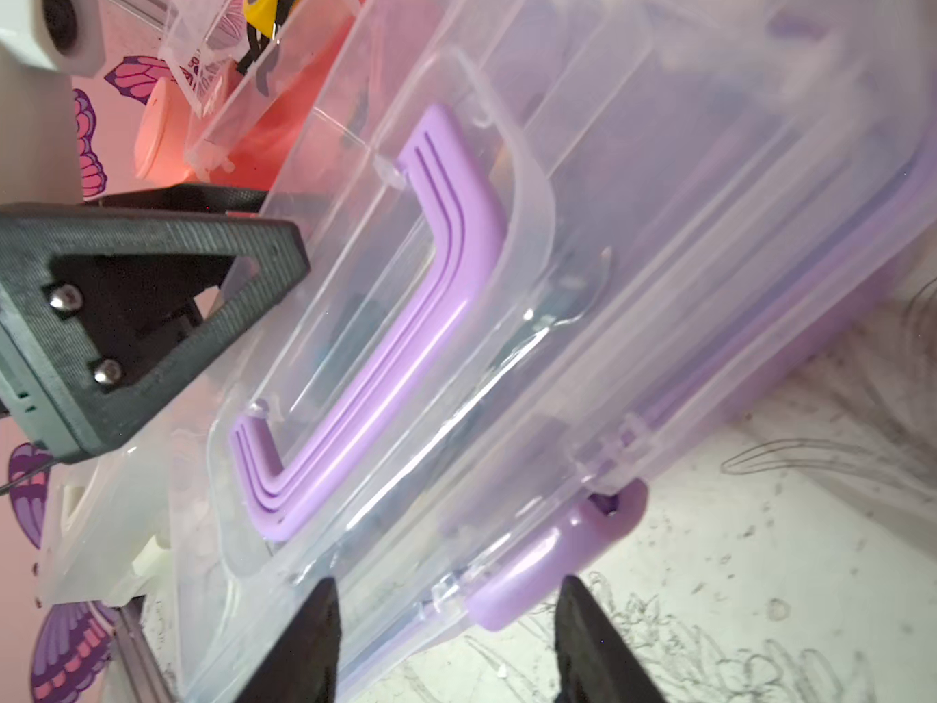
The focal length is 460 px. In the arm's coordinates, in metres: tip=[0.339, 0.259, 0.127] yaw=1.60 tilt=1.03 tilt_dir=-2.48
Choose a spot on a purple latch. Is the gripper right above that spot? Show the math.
Purple latch: at (291, 491)
Where the gripper would land: (665, 559)
Offset right in the image ≈ -0.055 m
Offset up in the image ≈ 0.021 m
Image right, in the arm's axes = (cos(yaw), sin(yaw)) = (cos(1.60), sin(1.60)) = (-0.029, 1.000)
Image up, in the arm's axes = (-sin(yaw), cos(yaw)) = (-1.000, -0.029)
Move = offset right · image right + offset up · image up = -0.055 · (-0.029, 1.000) + 0.021 · (-1.000, -0.029) = (-0.019, -0.056) m
Target = tip + move = (0.339, 0.259) + (-0.019, -0.056) = (0.320, 0.203) m
Length of the move = √((-0.019)² + (-0.056)²) = 0.059 m
Lined up (within 0.02 m)? 0.059 ≥ 0.02, so no
